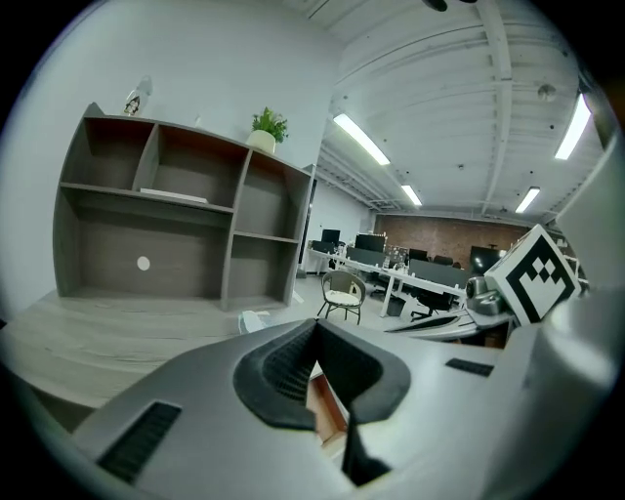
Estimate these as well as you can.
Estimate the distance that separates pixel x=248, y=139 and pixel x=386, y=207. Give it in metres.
~5.076 m.
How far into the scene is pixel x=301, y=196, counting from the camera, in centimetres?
~57.7 cm.
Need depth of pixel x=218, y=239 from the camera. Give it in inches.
~19.0 in.
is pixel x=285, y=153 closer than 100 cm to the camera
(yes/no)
Yes.
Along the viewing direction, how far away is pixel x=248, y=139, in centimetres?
~40.6 cm.
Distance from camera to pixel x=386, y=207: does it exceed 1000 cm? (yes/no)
No.
